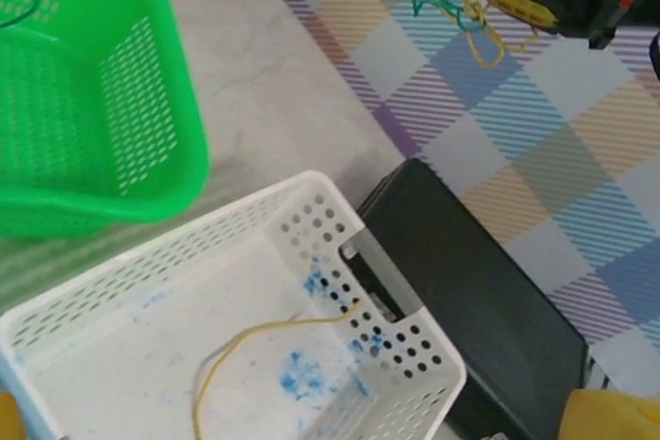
Question: From the camera's view, does the gripper sit left or right of the green basket at (x=64, y=132)?
Answer: right

Question: Assess: does a 54 centimeters forward motion of the gripper leave the fingertips short of the green basket at (x=64, y=132)? Yes or no?
Answer: No.

